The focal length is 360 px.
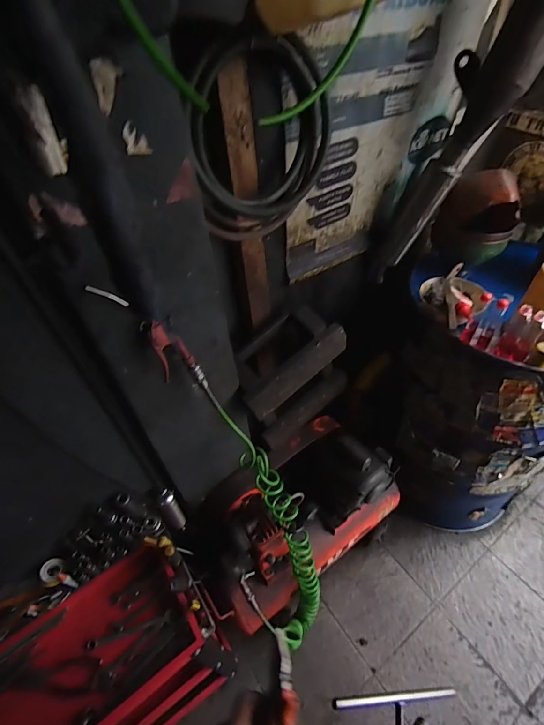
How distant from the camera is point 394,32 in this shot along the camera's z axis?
624mm

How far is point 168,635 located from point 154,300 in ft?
2.309

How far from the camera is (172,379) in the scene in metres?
0.651

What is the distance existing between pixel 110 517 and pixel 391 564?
959 mm

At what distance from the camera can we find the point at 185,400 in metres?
0.724

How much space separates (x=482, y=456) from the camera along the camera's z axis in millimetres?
983

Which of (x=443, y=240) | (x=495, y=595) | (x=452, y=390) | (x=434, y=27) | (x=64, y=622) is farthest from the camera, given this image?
(x=495, y=595)

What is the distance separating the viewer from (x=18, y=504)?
674 mm

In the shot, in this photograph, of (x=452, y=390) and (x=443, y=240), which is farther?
(x=443, y=240)

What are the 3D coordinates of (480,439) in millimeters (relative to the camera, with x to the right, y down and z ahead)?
(549, 202, 944)

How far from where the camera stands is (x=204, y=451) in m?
0.889

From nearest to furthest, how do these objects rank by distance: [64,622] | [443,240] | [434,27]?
1. [434,27]
2. [64,622]
3. [443,240]

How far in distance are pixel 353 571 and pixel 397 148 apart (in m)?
1.265

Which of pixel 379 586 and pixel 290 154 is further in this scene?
pixel 379 586

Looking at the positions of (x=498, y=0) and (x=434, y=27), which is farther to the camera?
(x=498, y=0)

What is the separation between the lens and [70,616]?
2.431 feet

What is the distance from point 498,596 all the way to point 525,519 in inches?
12.46

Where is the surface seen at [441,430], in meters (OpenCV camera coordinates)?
(0.471, 0.189, 0.997)

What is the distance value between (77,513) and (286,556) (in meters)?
0.564

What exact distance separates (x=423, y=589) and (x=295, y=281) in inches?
43.04

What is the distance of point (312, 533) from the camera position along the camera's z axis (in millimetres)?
1113

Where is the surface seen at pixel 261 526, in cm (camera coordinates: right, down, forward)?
(-2.6, 40.2, 87.5)

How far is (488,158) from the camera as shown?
1.062 m
